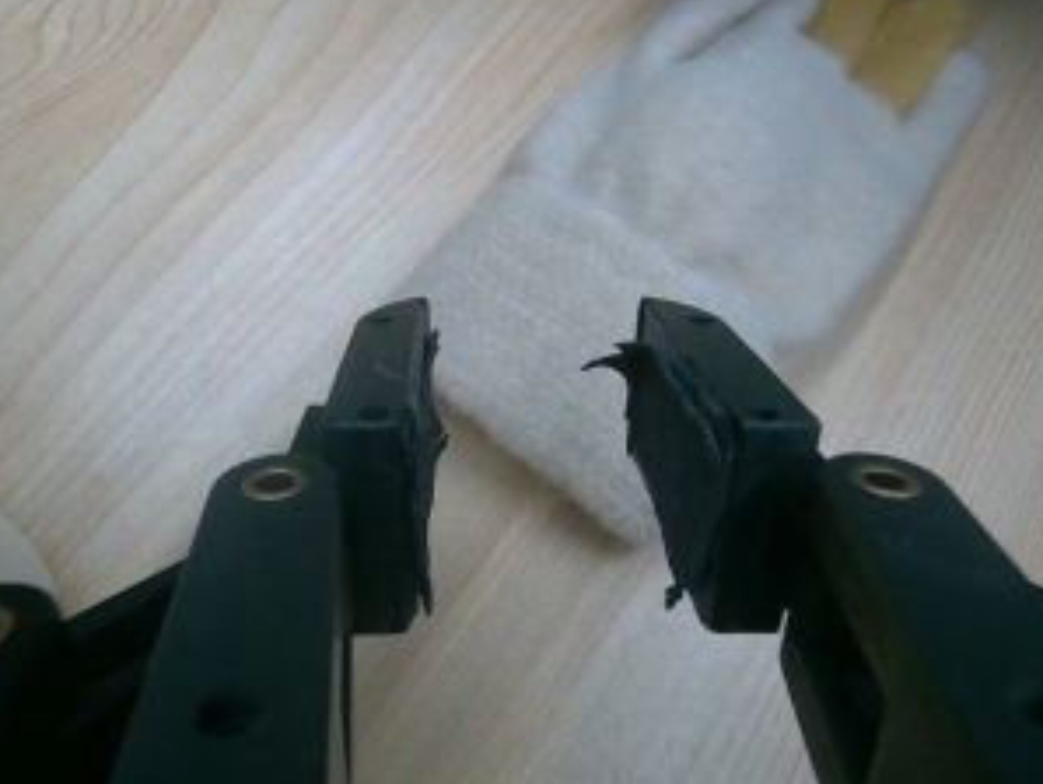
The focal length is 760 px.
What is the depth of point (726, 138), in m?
0.197
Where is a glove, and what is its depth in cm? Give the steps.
Pixel: (715, 180)
Endpoints: (561, 103), (837, 335)
Apparent size = √((837 - 561)² + (335 - 103)²) = 361 px
Physical size ≈ 9.1 cm
Depth = focal length × physical size / apparent size = 760 × 9.1 / 361 = 19.2 cm
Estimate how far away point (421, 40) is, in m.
0.208
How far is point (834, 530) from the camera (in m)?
0.070
